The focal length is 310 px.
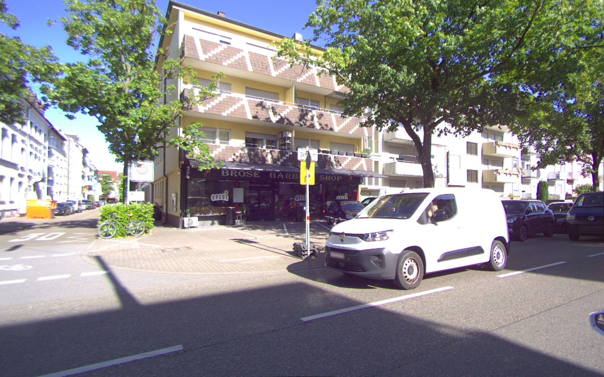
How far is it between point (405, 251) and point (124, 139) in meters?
13.1

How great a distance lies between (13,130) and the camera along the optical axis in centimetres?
3042

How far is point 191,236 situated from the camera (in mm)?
12818

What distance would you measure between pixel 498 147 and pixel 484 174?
9.78 feet

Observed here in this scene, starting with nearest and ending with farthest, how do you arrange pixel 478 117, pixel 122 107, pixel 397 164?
pixel 478 117
pixel 122 107
pixel 397 164

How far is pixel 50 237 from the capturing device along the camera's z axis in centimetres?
1366

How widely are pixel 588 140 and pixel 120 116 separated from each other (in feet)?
80.2

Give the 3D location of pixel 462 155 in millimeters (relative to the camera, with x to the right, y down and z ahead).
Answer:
(16088, -3490, 31451)

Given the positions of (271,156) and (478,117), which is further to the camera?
(271,156)

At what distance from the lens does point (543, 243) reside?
11110 millimetres

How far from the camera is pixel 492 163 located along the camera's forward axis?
113 ft

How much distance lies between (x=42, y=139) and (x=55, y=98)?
1406 inches

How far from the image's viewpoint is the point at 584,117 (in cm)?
1725

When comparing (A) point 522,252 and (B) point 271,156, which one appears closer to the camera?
(A) point 522,252

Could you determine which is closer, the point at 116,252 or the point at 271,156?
the point at 116,252

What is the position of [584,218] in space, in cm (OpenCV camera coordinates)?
(1099, 106, 1216)

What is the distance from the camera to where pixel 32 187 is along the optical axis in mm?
37412

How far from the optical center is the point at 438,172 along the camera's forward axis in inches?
1066

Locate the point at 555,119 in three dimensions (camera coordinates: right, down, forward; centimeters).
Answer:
(1348, -368, 1665)

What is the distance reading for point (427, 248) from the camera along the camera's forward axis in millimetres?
5685

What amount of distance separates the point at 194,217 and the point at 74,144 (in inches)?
2668

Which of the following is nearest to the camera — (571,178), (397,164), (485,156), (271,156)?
(271,156)

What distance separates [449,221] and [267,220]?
1489cm
